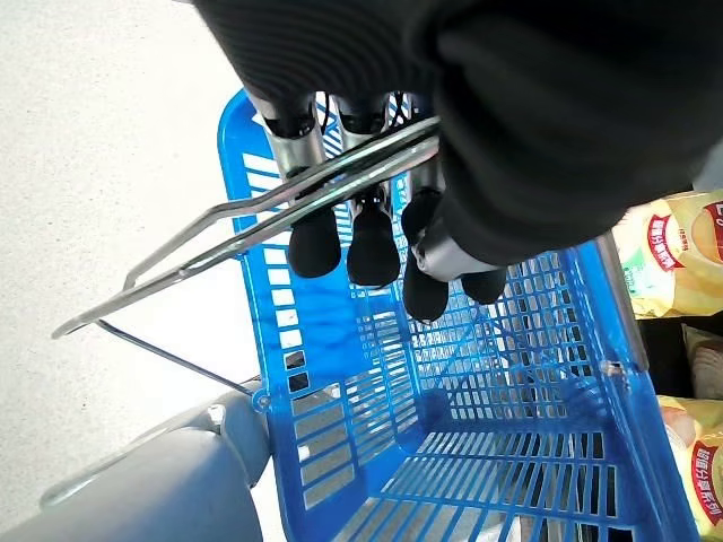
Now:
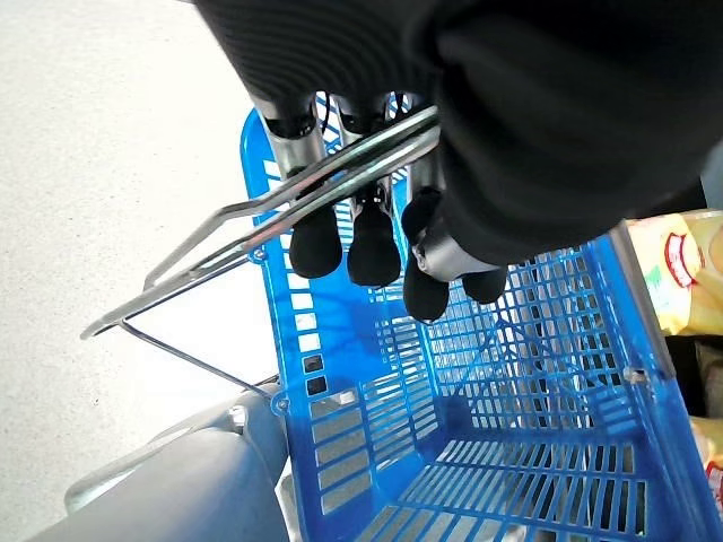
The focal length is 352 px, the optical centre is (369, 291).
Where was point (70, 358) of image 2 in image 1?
[55, 363]
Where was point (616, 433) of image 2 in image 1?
[588, 421]
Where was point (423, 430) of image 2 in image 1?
[403, 423]
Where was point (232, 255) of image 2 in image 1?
moved
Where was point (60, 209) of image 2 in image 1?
[39, 214]
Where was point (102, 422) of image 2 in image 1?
[90, 426]
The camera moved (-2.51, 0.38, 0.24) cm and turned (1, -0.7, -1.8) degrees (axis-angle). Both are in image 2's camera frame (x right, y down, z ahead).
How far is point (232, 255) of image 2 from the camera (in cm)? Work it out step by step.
Same point in image 1: it moved, so can't triangulate
Depth by eye: about 13.3 cm
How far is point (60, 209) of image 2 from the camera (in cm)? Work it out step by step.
Same point in image 1: (39, 214)
Lens distortion: small
Without the rotation = (39, 214) rotated by (-1, 0.7, 1.8) degrees = (51, 211)
Parallax in x = 51 - 60 = -9 px, too small to triangulate
Depth by eye: about 83.5 cm
